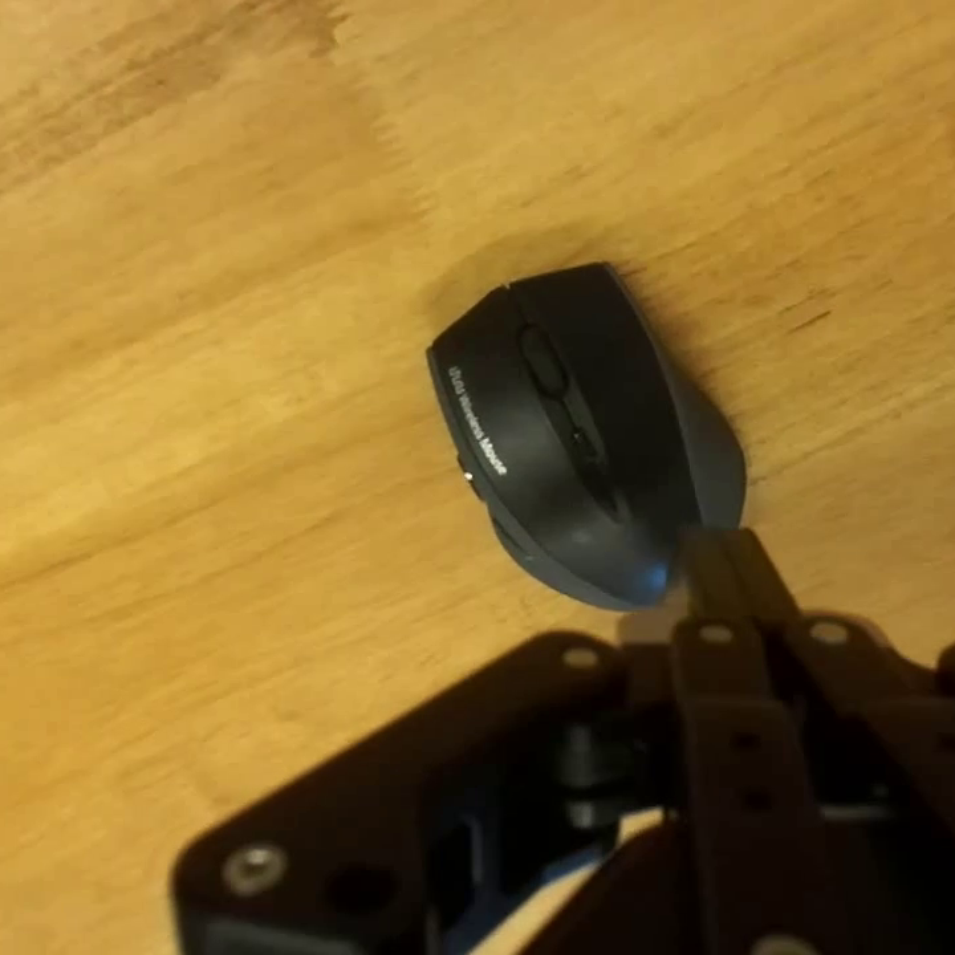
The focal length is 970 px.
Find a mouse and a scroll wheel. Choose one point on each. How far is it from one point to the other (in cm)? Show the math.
Mouse: at (601, 462), depth ≈ 24.7 cm
Scroll wheel: at (536, 342), depth ≈ 24.3 cm
Gap in the image plane ≈ 3.4 cm
Depth gap = 24.7 - 24.3 = 0.4 cm
Total distance = √(gap in the image plane² + depth gap²) = √(3.4² + 0.4²) = 3.4 cm
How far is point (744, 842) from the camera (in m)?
0.08
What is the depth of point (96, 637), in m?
0.29
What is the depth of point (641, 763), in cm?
12.4
